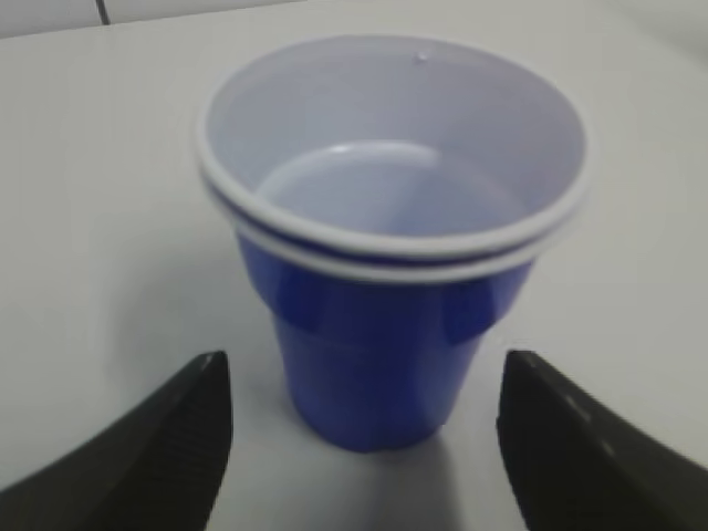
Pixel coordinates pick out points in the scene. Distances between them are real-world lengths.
The distance of point x=555, y=55 from point x=543, y=505 is about 11.3 inches.
Of point x=33, y=399 and point x=543, y=505, the camera is closer to point x=543, y=505.
Checking point x=91, y=500 against point x=160, y=58, the one with less depth is point x=91, y=500.
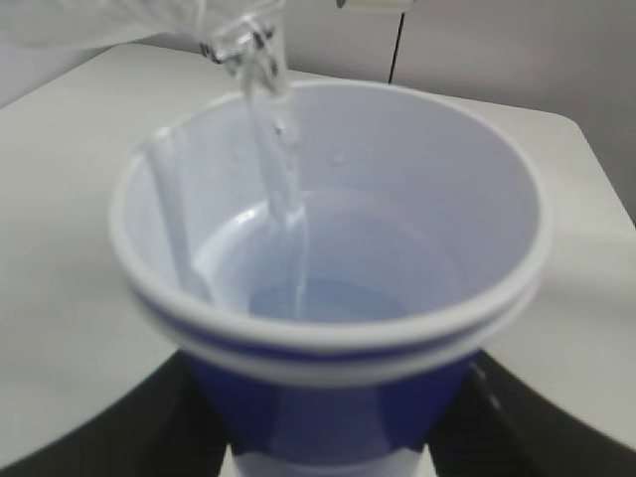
The distance of point x=602, y=267 from point x=530, y=459 is about 14.6 inches.
Of point x=530, y=459 and point x=571, y=166, the camera is closer to point x=530, y=459.
Checking point x=599, y=159 against point x=602, y=267, the one with less depth is point x=602, y=267.
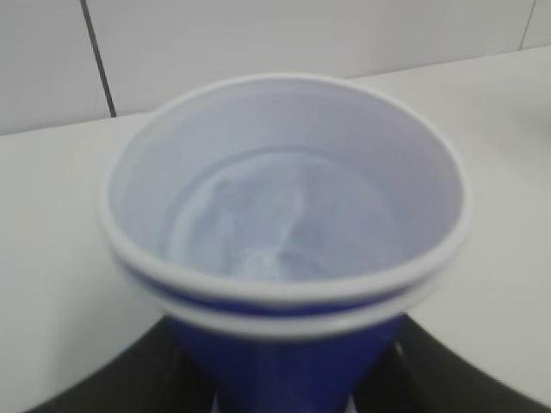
The distance of point x=110, y=320 from point x=116, y=370 is about 4.6 inches.
Of point x=110, y=320 and point x=77, y=197, the camera is closer to point x=110, y=320.
Checking point x=14, y=385 against point x=116, y=370, the one with less depth is point x=116, y=370.
